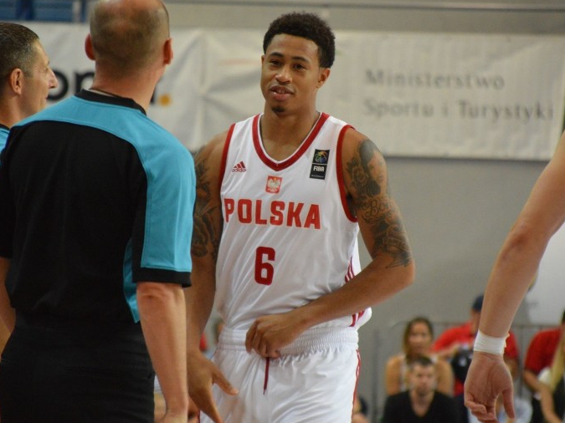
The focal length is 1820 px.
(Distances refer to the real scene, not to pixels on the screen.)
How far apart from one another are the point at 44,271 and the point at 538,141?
16.4 meters

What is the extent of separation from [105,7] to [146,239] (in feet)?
2.55

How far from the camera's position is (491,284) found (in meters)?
6.20

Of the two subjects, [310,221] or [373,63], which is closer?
[310,221]

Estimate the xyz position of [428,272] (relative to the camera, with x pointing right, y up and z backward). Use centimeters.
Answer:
(186, -78, -2301)

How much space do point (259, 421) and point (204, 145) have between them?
1.53m

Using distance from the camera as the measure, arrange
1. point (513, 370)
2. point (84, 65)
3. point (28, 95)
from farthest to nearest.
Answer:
point (84, 65)
point (513, 370)
point (28, 95)

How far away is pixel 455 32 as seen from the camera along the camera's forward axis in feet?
76.2

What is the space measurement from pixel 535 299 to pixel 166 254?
15644mm

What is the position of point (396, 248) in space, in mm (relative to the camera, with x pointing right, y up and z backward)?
(505, -165, -8048)

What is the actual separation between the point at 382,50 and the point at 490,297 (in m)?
15.4

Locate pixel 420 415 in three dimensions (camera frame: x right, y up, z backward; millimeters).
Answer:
(1265, -1866, -16636)

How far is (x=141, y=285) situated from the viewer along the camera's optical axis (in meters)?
5.38

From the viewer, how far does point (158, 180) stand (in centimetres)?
545

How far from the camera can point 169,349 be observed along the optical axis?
5.35 metres

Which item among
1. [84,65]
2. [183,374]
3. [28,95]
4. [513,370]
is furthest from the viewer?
[84,65]

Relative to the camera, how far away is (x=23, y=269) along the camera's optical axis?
5669 millimetres

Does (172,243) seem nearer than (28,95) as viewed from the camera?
Yes

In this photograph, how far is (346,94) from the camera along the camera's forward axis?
21.3m

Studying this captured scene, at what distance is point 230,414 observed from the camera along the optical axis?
26.9ft

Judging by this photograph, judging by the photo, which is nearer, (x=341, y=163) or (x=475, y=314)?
(x=341, y=163)

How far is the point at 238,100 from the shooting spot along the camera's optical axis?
21.5 metres

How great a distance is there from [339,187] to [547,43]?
1365 centimetres
